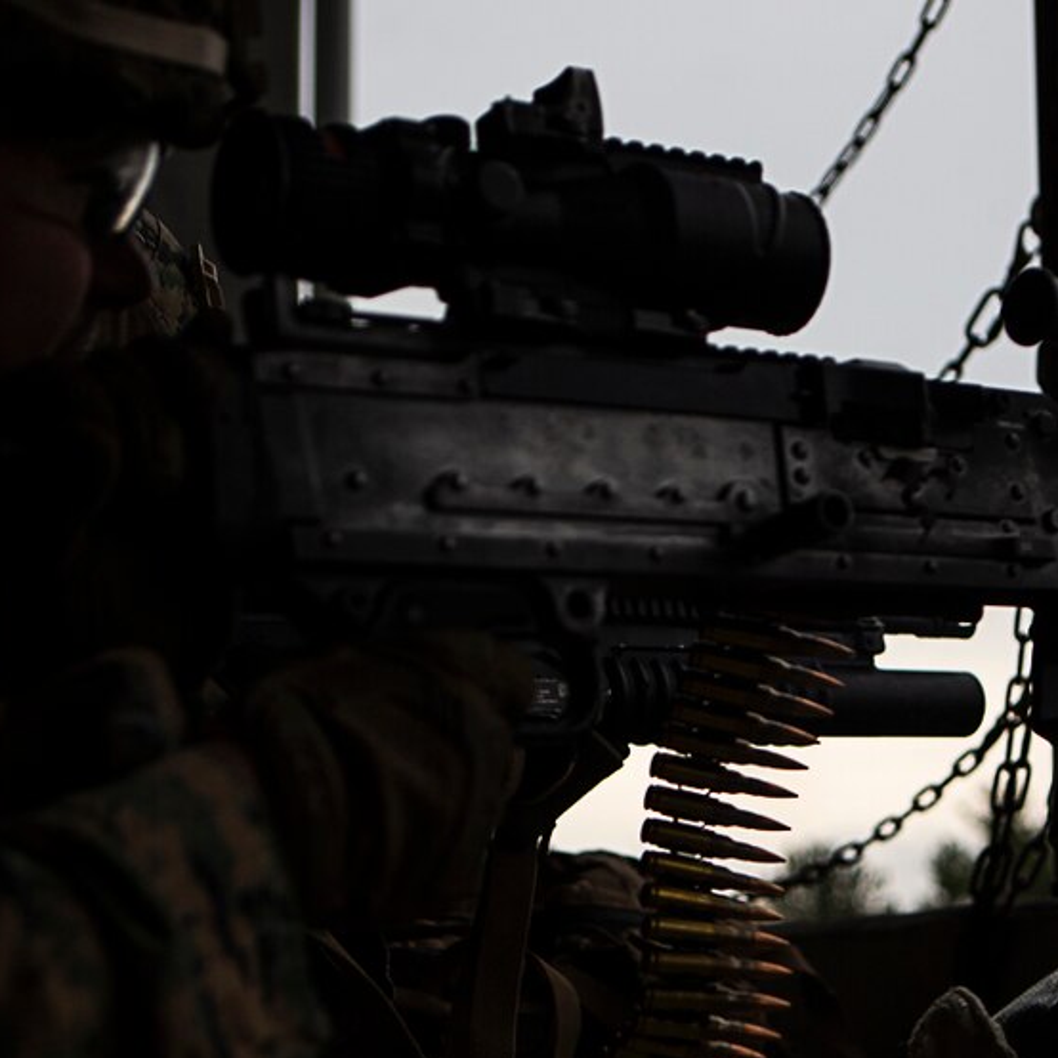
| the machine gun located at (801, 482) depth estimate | 5ft |
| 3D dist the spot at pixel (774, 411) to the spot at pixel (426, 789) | 1ft |
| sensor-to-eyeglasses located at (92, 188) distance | 4ft |
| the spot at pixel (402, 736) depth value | 4ft |
